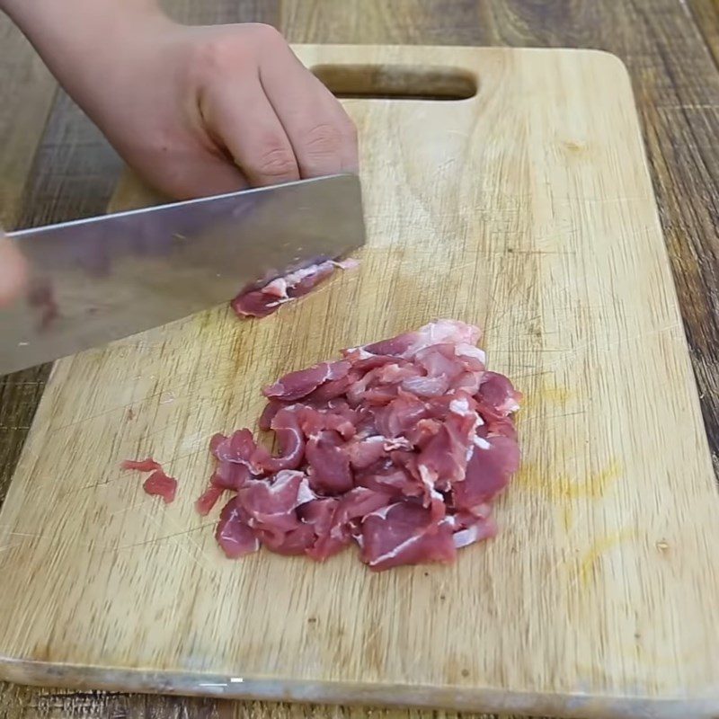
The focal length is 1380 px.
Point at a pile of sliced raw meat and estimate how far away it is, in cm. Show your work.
Pixel: (375, 455)
Edge pixels: (202, 511), (518, 398)
Size in the image = sqrt((518 - 202)^2 + (511 - 398)^2) = 336 px
Actual size ≈ 14.2 cm
Distance = focal length * actual size / size in the image = 1380 * 14.2 / 336 = 58.3 cm
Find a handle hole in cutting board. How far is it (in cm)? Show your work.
Pixel: (396, 81)
Edge pixels: (314, 74), (475, 86)
Size in the image = sqrt((475 - 314)^2 + (86 - 74)^2) = 161 px
Actual size ≈ 9.2 cm
Distance = focal length * actual size / size in the image = 1380 * 9.2 / 161 = 78.9 cm
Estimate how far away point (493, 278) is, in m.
0.664
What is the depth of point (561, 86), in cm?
76.2
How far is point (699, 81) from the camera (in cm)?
81.2
